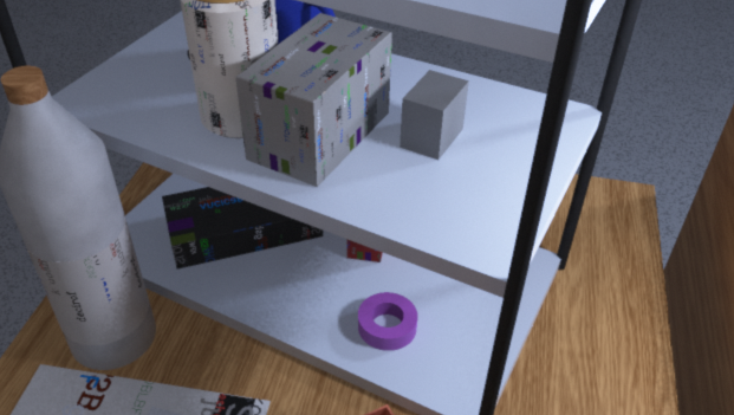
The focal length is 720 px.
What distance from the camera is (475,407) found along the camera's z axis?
0.66 meters

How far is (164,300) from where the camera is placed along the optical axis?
2.540ft

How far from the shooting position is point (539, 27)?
0.39 m

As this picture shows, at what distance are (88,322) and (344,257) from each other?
0.923 ft

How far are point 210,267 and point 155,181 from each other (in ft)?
0.65

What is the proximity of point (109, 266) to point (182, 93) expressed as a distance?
18.3 cm

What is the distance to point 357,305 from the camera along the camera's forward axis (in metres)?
0.75

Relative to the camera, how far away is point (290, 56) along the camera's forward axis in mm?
586

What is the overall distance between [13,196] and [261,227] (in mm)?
282

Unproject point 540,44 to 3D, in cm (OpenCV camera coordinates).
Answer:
(9.4, -8.9, 39.6)

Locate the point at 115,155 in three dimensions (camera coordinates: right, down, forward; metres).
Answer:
(-0.694, -0.143, 1.952)

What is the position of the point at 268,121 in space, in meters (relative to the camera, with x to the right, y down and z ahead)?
(-0.079, -0.069, 0.573)

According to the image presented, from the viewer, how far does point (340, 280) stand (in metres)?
0.78

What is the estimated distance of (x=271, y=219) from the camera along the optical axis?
79.2 cm

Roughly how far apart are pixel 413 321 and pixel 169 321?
258 mm

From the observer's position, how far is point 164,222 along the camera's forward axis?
2.760 ft

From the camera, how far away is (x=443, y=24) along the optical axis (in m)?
0.42
